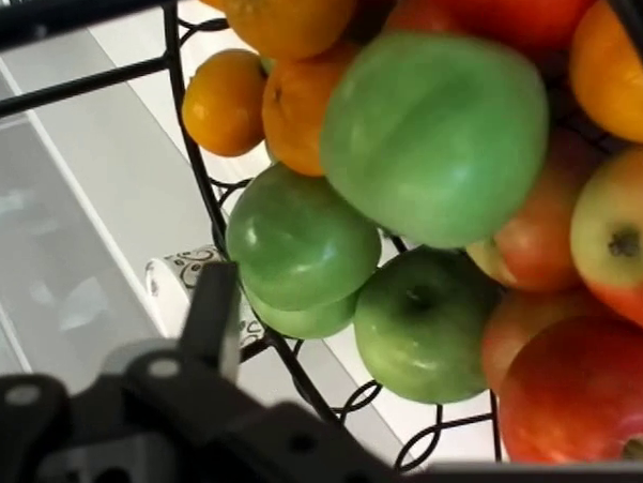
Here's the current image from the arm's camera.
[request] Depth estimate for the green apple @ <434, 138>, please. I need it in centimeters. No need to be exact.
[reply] Close to 23 cm.
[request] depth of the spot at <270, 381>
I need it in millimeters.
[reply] It's roughly 563 mm from the lens.
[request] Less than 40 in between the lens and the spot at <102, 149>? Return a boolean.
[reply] True
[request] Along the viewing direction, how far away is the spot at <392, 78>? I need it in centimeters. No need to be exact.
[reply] Maybe 24 cm.
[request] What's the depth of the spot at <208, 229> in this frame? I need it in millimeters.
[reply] Depth: 672 mm.
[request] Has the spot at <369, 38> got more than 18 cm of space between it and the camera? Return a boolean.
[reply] True
